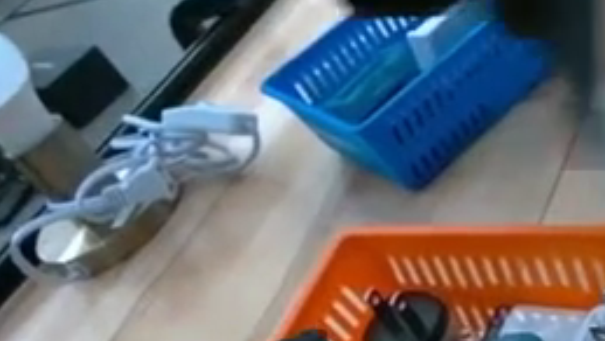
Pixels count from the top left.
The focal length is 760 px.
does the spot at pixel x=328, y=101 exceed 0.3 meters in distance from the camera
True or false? true
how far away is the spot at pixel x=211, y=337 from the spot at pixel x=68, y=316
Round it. 0.12 meters
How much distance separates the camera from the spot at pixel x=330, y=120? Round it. 0.38 meters
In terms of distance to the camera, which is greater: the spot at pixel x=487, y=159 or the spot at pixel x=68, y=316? the spot at pixel x=68, y=316
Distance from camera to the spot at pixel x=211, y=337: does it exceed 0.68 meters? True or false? false
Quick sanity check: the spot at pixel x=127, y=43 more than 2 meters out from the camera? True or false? true
